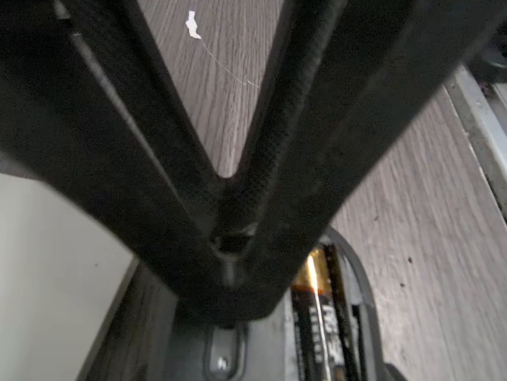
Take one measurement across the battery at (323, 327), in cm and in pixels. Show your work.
Real size ≈ 1.1 cm
Endpoints: (295, 331), (339, 326)
Size in pixels = √((339 - 295)² + (331 - 326)²) = 44 px
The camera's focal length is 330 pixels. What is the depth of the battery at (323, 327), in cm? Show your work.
Depth = focal length · real size / size in pixels = 330 · 1.1 / 44 = 8.3 cm
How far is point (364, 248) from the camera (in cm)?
12.8
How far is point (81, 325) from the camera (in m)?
0.102
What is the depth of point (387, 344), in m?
0.108
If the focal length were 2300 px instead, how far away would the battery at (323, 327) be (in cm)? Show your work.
Depth = focal length · real size / size in pixels = 2300 · 1.1 / 44 = 57.5 cm
